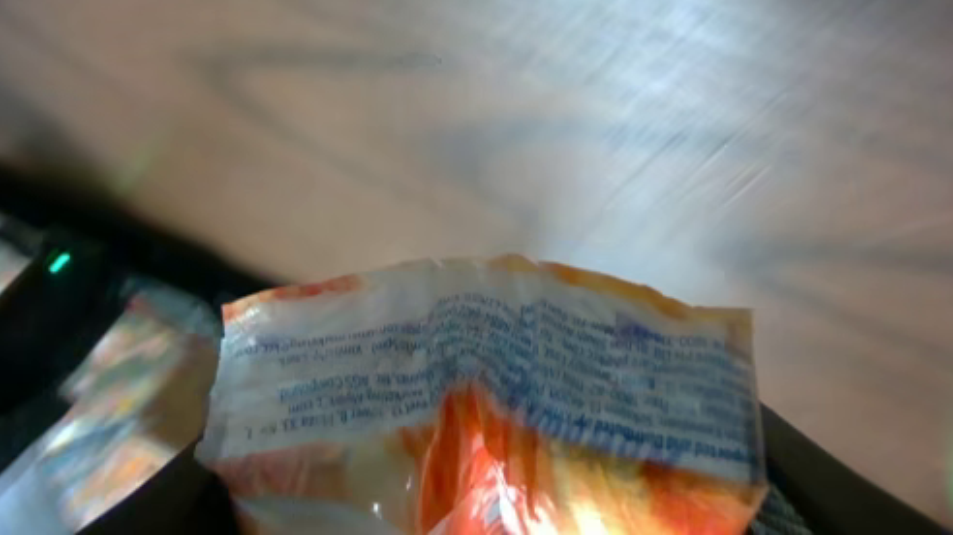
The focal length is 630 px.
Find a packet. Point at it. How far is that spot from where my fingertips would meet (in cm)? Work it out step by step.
Where the fingertips would meet: pixel (469, 414), depth ≈ 9.5 cm
Packet: pixel (465, 396), depth ≈ 6.1 cm
Ahead = object depth − fingertip depth = 6.1 − 9.5 = -3.4 cm
Right of the fingertips ≈ 0.0 cm
Down from the fingertips ≈ -1.4 cm
Distance = √(ahead² + right² + down²) = √((-3.4)² + 0.0² + (-1.4)²) = 3.7 cm
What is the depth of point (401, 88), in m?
0.195
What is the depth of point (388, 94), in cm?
20.0
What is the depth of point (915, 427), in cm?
21.8
